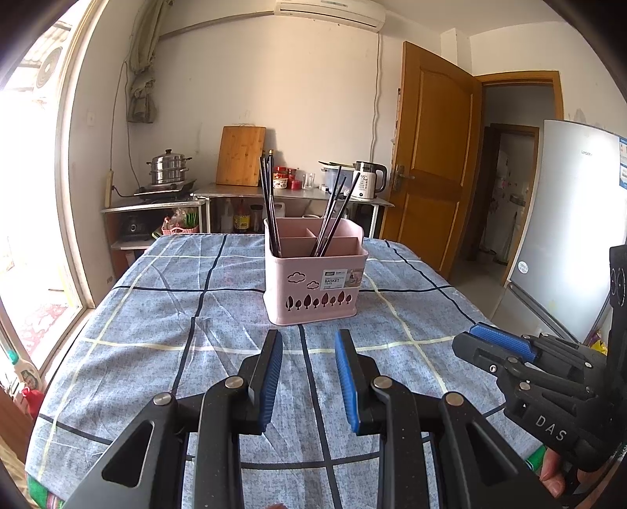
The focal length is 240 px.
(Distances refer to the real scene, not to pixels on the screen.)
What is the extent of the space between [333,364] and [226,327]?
0.162 meters

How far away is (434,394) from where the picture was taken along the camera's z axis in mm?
252

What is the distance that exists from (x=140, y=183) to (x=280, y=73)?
1.335 meters

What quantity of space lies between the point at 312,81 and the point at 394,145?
0.779 m

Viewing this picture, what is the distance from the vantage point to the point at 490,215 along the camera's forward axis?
268.2 cm

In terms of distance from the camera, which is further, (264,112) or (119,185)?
(264,112)

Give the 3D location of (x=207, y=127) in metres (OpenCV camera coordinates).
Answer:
(-0.742, -1.055, 1.379)

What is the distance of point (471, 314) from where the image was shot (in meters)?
0.412

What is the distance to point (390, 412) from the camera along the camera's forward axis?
65 mm

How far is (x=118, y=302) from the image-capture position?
1.111 ft

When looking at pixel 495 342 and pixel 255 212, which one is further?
pixel 255 212

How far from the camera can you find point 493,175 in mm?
2401

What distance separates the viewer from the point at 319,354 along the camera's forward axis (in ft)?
1.023

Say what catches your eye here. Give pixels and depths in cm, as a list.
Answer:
- steel counter (235, 192): 129.7 cm
- wooden door (431, 157): 138.9 cm
- pink utensil basket (314, 282): 34.7 cm
- steamer pot (167, 168): 118.0 cm
- wooden cutting board (240, 155): 147.8 cm
- blue checked cloth (157, 313): 33.5 cm

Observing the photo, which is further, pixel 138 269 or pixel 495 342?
pixel 138 269

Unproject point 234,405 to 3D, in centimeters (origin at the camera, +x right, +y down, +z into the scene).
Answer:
(-2.6, 4.5, 7.1)

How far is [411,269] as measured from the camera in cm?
59.1

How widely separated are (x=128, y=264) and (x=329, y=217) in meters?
1.707
